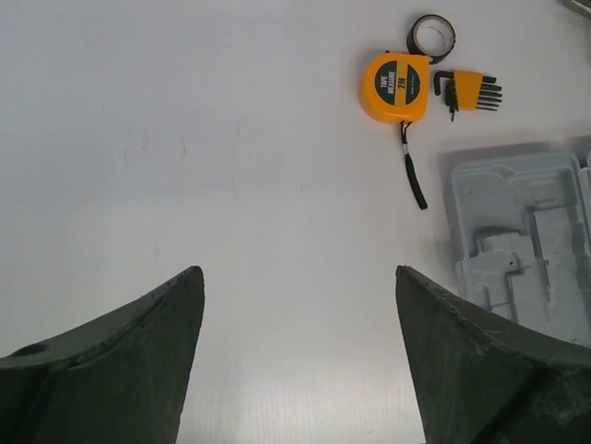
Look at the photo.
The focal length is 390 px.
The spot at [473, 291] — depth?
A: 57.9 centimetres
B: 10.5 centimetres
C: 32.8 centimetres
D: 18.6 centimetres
C

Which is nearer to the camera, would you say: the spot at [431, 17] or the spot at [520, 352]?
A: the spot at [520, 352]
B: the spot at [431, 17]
A

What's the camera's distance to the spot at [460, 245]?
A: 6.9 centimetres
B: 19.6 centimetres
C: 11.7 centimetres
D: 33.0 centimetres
D

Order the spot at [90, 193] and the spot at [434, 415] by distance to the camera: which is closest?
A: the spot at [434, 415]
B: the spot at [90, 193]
A

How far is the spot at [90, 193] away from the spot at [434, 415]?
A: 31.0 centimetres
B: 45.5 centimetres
A

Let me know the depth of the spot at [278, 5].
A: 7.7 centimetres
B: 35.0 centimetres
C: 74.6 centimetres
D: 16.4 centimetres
B

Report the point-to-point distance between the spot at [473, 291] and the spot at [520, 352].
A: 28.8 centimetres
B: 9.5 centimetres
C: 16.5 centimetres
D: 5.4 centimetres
A

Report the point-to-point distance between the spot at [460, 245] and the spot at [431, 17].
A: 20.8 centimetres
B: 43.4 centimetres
A

